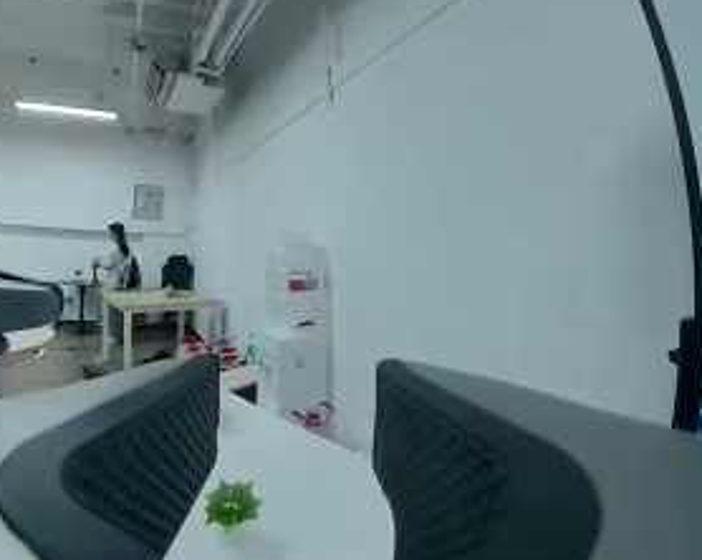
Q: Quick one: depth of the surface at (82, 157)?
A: 447.4 centimeters
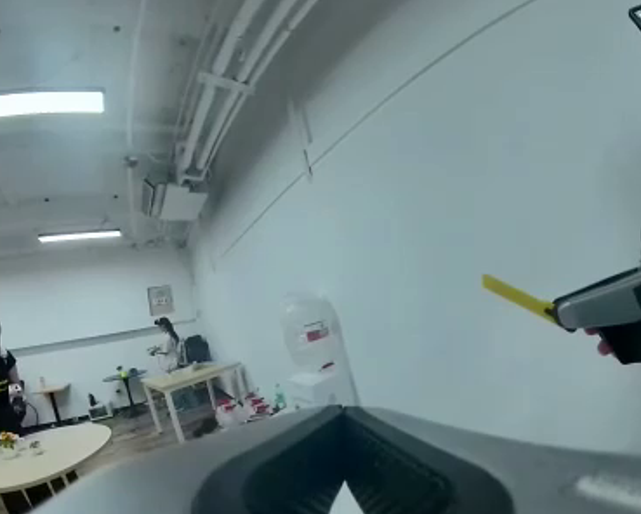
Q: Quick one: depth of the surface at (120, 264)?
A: 429.6 centimeters
